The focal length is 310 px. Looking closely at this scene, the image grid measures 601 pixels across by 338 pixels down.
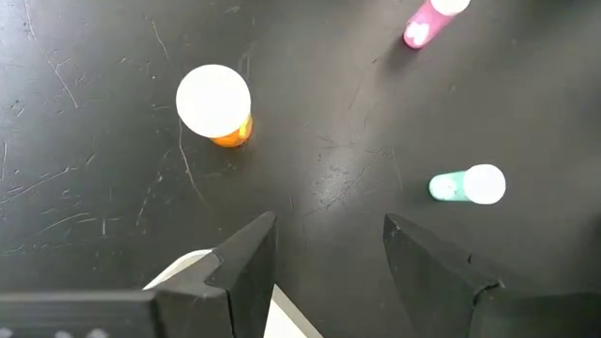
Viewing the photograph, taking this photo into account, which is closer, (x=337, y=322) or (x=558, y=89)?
(x=337, y=322)

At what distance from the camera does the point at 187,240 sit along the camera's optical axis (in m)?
0.243

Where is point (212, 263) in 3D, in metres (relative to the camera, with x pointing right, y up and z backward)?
(-0.019, -0.021, -0.069)

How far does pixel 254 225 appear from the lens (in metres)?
0.094

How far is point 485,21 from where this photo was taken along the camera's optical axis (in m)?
0.278

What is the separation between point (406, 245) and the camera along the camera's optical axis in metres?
0.087

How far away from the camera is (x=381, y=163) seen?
0.852 ft

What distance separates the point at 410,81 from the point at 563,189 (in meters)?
0.166

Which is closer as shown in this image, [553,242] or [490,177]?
[490,177]

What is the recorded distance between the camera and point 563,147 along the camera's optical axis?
0.273 m

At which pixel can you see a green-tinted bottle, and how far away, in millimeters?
(468, 183), 205 millimeters

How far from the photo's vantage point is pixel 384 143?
261mm

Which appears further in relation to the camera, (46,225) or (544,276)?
(544,276)

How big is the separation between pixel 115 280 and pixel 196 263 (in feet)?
0.704

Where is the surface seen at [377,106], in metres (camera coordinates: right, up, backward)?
(0.065, 0.052, -0.263)

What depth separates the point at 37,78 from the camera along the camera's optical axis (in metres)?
0.245

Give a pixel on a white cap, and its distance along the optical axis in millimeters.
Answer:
[214,103], 180 millimeters

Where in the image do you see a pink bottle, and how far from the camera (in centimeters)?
[432, 17], 22.8 centimeters

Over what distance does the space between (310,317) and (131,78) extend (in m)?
0.237

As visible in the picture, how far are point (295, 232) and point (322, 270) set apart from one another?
1.48 inches
